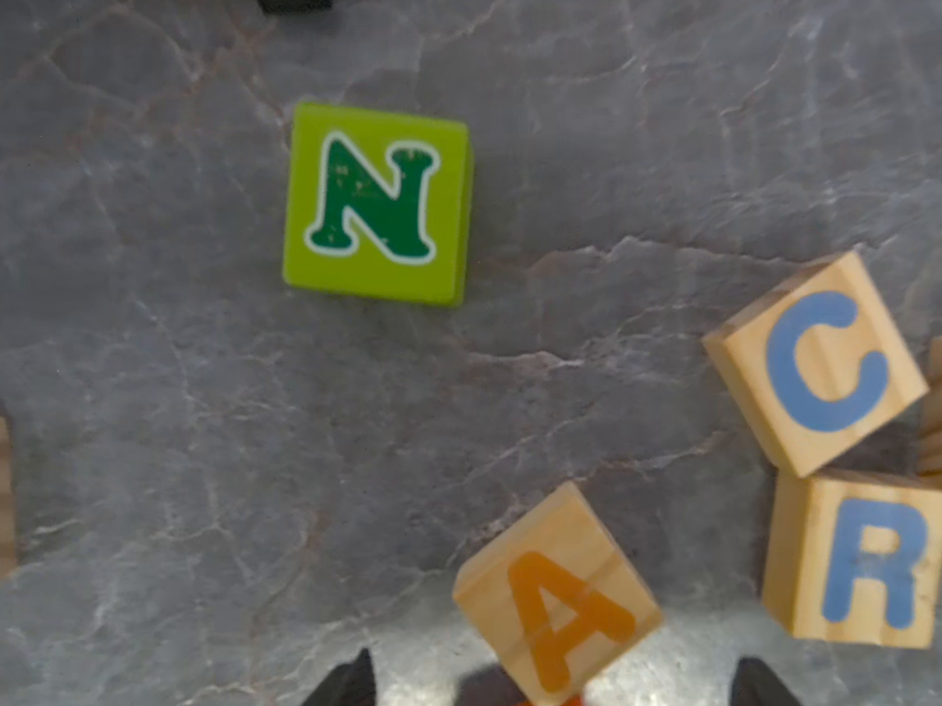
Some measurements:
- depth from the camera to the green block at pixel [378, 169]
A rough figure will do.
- about 9 centimeters
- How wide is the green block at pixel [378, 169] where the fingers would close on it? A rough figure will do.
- about 3 centimeters
